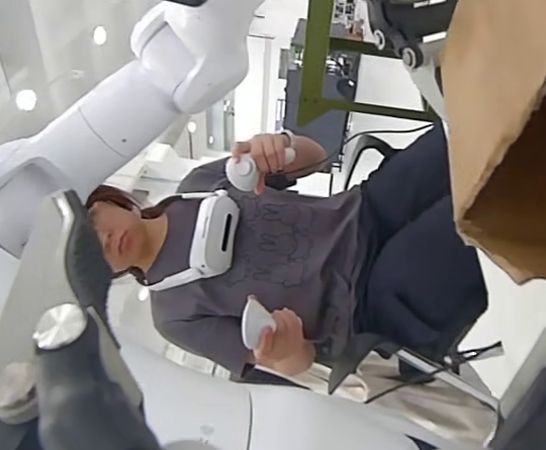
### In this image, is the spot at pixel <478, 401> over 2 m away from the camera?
no

